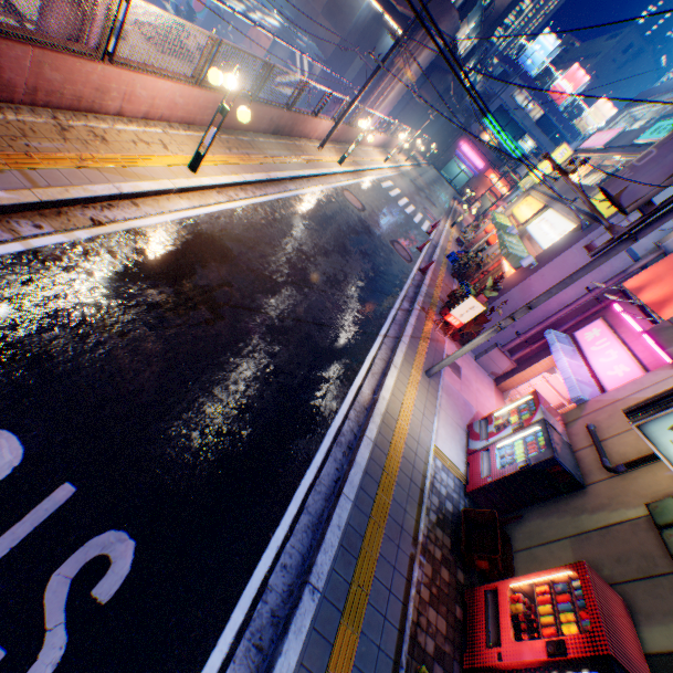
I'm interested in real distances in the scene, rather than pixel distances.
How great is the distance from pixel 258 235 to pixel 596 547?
9.17 metres

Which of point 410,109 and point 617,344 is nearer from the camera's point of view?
point 617,344

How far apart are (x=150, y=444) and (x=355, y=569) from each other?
10.6ft

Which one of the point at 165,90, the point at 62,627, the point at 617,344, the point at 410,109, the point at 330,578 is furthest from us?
the point at 410,109

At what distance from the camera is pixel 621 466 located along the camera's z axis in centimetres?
641

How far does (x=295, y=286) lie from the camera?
8.59 m

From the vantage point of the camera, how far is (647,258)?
10.3m

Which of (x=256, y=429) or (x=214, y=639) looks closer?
(x=214, y=639)

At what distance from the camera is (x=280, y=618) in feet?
13.8

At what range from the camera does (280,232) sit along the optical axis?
31.8 ft

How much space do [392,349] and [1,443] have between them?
26.7 ft

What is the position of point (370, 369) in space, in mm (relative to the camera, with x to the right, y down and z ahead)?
(838, 798, 8635)

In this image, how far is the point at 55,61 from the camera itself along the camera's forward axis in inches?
223

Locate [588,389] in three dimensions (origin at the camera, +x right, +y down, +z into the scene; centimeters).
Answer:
(643, 134, 903)

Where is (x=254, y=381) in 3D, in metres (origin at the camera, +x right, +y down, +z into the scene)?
(-1.39, 0.76, 6.03)

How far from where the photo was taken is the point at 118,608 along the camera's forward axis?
3.37m

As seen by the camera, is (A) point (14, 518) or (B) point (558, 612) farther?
(B) point (558, 612)

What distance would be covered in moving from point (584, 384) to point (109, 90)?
12.6 metres

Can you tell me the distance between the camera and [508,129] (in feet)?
167

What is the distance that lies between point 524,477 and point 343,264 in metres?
7.42

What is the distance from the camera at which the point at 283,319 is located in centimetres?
753

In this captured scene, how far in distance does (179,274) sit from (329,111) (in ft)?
73.0

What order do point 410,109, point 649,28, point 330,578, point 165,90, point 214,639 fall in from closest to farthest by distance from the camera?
point 214,639 < point 330,578 < point 165,90 < point 410,109 < point 649,28
